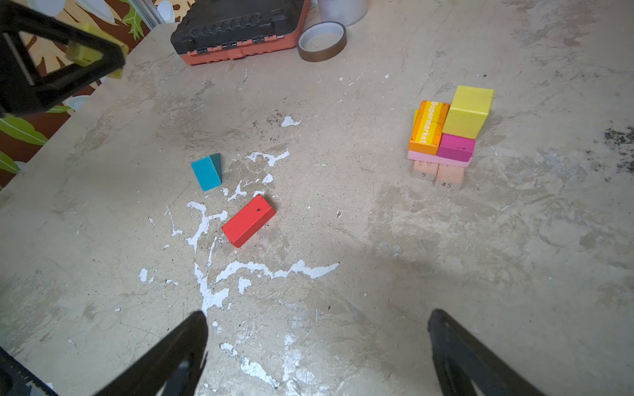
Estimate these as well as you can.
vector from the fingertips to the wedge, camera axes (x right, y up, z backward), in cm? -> -15.2, 8.5, -21.8
